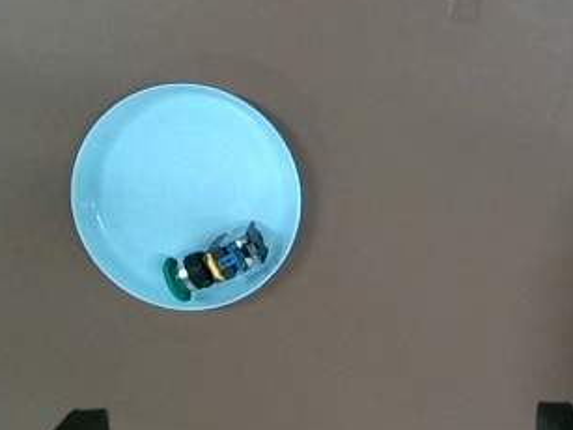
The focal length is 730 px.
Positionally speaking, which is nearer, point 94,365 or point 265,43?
point 265,43

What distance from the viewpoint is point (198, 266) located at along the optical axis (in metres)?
0.598

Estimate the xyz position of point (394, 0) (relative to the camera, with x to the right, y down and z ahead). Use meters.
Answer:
(0.086, -0.170, 0.557)

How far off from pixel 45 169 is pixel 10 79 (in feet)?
0.257

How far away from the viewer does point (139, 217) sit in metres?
0.622

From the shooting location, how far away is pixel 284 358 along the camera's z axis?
63.4cm

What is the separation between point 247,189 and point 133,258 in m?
0.114

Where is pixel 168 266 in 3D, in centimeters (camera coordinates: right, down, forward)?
(-9.4, 4.0, 61.3)

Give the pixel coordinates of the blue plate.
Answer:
[185,193]

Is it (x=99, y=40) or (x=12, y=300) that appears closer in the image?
(x=99, y=40)

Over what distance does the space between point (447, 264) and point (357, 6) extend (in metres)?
0.224

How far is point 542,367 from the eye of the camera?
23.87 inches

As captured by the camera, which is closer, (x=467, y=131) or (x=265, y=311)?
(x=467, y=131)

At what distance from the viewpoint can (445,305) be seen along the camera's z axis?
0.606 m

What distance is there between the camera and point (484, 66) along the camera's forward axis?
55.8 centimetres

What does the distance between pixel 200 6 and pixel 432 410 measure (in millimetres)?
389

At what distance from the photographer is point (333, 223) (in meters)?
0.603

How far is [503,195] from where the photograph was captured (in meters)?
0.579
